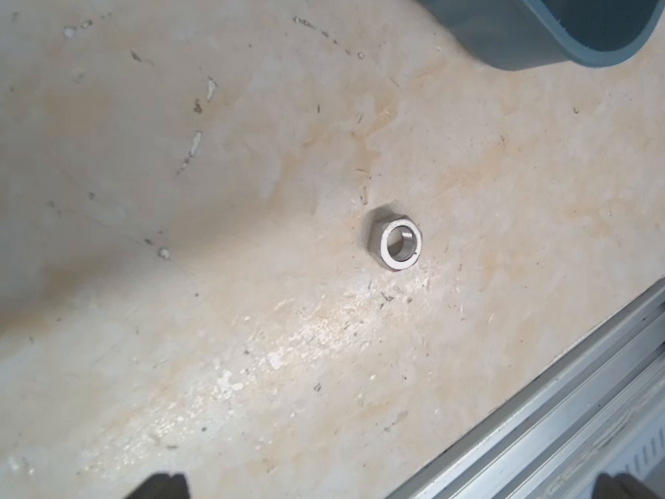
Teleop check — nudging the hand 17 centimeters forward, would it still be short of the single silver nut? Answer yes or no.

no

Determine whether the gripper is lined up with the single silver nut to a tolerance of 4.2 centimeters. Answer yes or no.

yes

